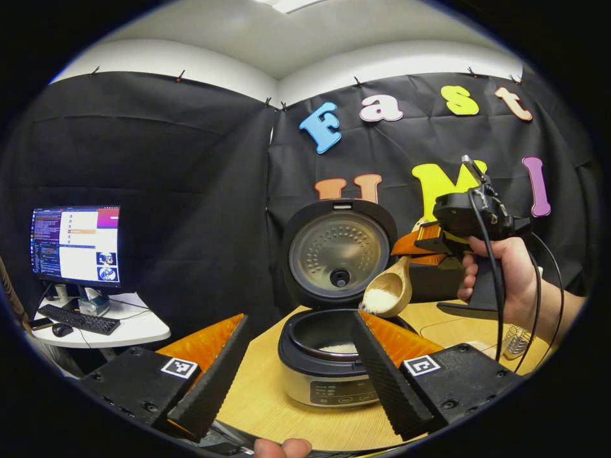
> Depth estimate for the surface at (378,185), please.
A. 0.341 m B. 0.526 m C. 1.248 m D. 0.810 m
D
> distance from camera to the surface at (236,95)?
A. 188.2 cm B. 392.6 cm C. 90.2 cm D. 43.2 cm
C
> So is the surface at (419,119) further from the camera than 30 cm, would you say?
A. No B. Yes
B
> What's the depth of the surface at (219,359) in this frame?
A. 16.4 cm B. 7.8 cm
B
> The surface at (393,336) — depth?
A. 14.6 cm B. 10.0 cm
B
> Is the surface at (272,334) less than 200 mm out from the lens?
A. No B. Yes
A
